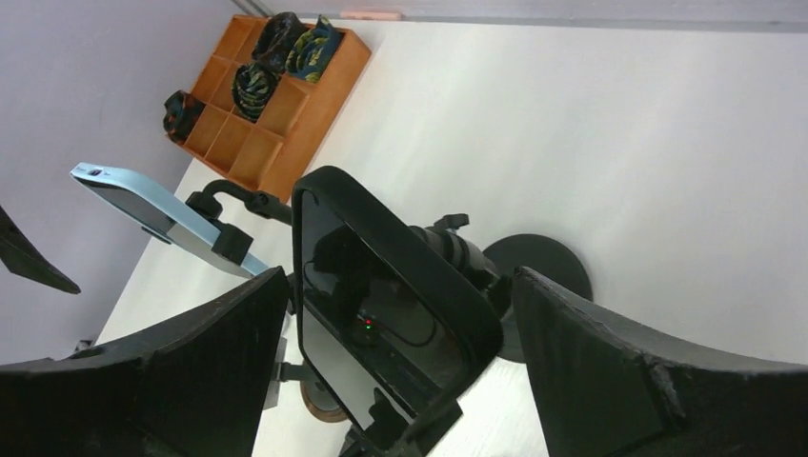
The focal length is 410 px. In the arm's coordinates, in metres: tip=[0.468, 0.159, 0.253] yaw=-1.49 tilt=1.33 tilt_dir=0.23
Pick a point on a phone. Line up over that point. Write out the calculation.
Phone: at (127, 189)
Going straight down, the gripper lands at: (397, 276)
Offset right in the picture ≈ -0.168 m
Offset up in the picture ≈ 0.071 m
Picture right, in the arm's axes = (cos(yaw), sin(yaw)) = (cos(-1.49), sin(-1.49)) = (0.081, -0.997)
Picture up, in the arm's axes = (-sin(yaw), cos(yaw)) = (0.997, 0.081)
Move = offset right × picture right + offset up × picture up = -0.168 × (0.081, -0.997) + 0.071 × (0.997, 0.081) = (0.057, 0.173) m
New position = tip + move = (0.468, 0.159) + (0.057, 0.173) = (0.525, 0.332) m
Distance to move = √(0.057² + 0.173²) = 0.182 m
Already lined up (within 0.02 m)? 0.182 ≥ 0.02, so no
